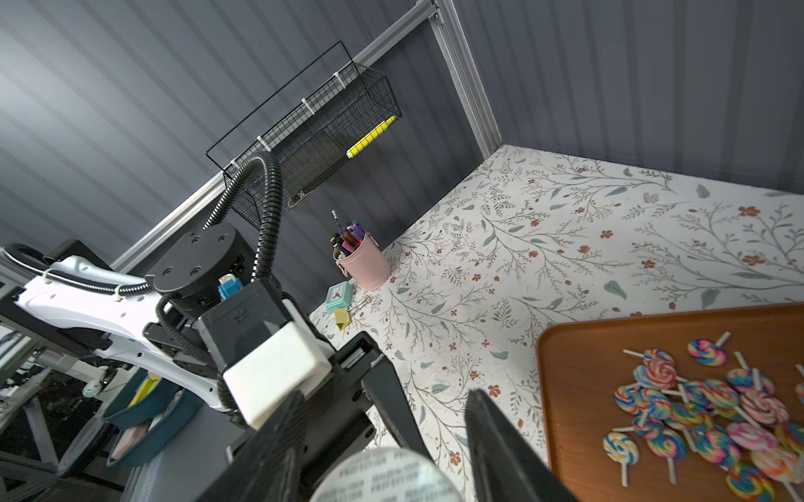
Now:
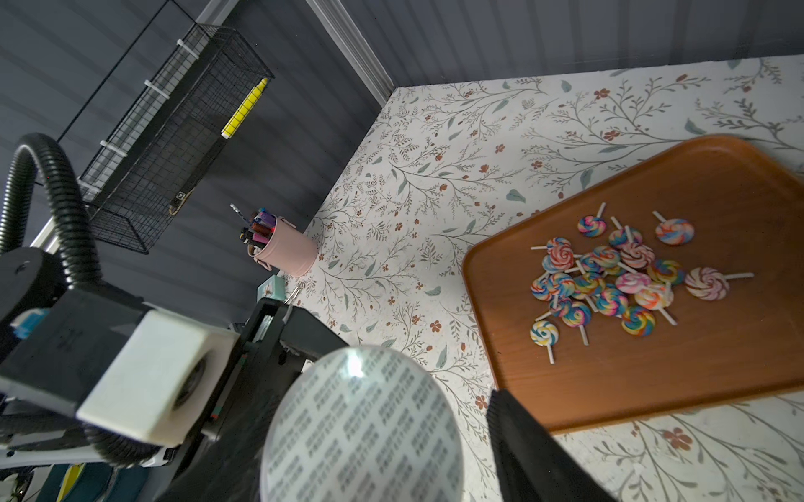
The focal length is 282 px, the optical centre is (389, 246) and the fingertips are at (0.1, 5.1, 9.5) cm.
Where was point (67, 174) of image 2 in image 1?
[278, 183]
